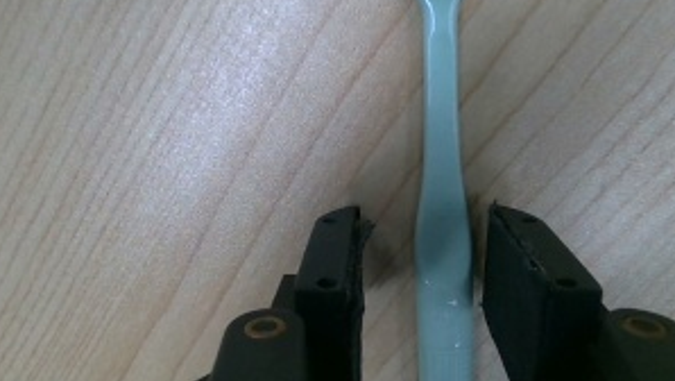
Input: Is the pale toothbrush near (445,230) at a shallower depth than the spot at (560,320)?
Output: no
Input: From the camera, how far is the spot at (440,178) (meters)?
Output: 0.097 m
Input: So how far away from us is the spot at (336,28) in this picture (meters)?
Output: 0.095 m
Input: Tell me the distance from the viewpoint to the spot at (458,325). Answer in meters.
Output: 0.094 m
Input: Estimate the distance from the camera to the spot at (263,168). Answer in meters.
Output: 0.107 m
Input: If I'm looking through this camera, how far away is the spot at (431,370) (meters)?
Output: 0.099 m
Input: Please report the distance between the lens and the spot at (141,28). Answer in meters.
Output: 0.100 m
